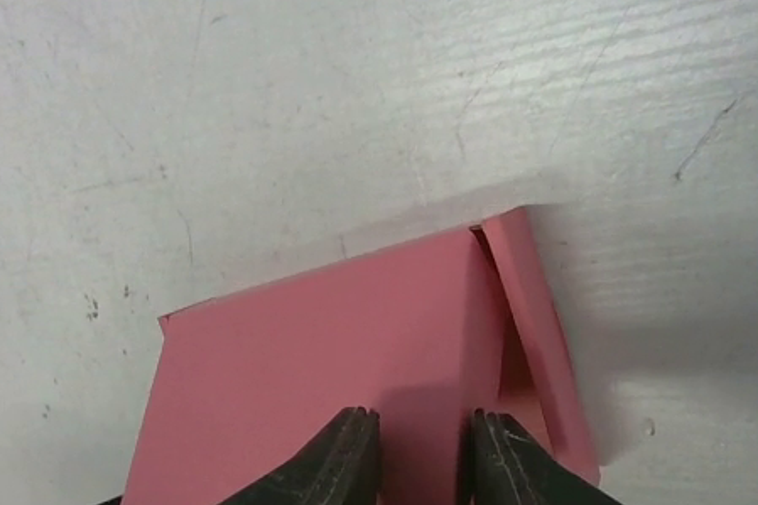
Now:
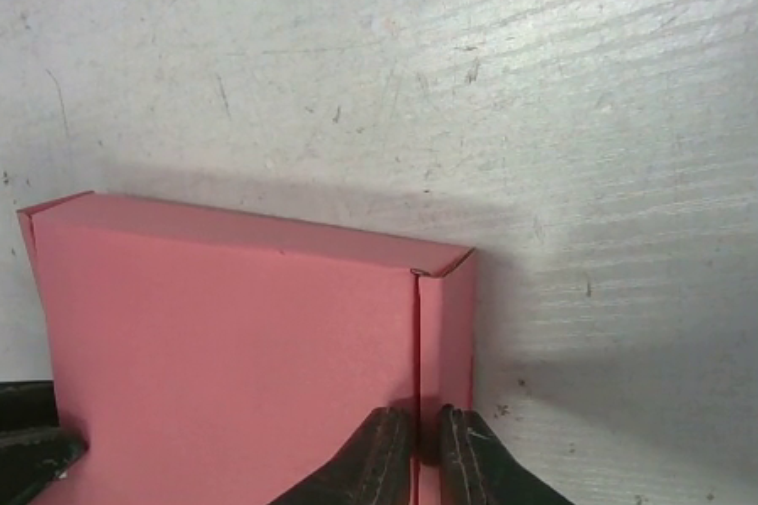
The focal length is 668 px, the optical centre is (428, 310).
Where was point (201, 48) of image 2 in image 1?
[328, 213]
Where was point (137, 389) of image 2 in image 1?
hidden
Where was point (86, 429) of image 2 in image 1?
out of view
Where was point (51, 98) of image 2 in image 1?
[180, 234]
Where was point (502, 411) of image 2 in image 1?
out of view
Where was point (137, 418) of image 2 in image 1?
out of view
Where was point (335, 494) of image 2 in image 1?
on the gripper
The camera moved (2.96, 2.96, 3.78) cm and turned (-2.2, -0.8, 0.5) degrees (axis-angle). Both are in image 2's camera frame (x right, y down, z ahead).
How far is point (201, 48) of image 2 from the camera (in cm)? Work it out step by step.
Match in image 1: (328, 213)
Lens distortion: small
With the camera's turn undone = (328, 213) rotated by (2.2, 0.8, -0.5) degrees = (336, 188)
Shift in y = 188 - 48 = 140 px
Pixels from centre = 188 - 310 = -122 px
Depth = (focal length * move down - pixels from centre * move ahead) / shift = (668 * 2.96 - (-122) * 3.78) / 140 = (1977.28 - (-461.16)) / 140 = 2438.44 / 140 = 17.4 cm
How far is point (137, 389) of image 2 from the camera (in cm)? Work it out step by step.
Match in image 1: hidden, so can't triangulate
Depth by eye: about 17.9 cm
